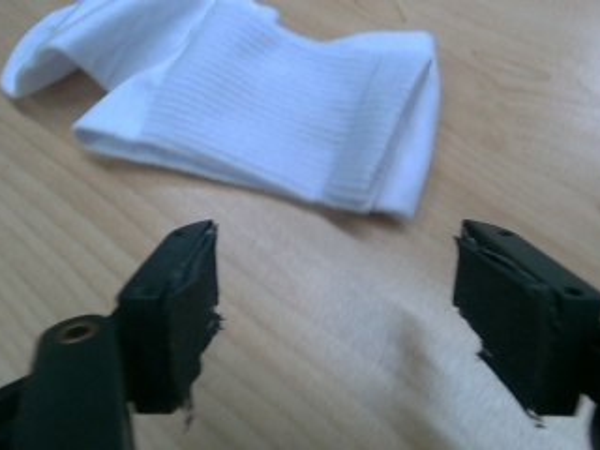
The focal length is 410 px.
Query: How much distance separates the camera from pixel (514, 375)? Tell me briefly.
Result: Roughly 0.078 m from the viewpoint.
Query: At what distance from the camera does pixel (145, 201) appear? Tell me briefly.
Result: The depth is 0.172 m.
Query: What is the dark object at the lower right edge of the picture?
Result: It looks like one of the gripper's black fingers.
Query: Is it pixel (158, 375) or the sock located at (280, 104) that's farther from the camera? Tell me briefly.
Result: I'd go with the sock located at (280, 104).
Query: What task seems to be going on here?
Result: Picking up or folding a sock
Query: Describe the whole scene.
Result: A white ribbed piece of fabric that looks like a sock lies folded on a light wood-grain surface. Two black gripper fingers reach in from the lower left and lower right, with an open gap between them.
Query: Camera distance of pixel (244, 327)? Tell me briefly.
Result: The camera is 0.145 m from pixel (244, 327).
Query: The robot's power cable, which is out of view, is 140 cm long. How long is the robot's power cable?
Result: The robot's power cable is 140 cm long.
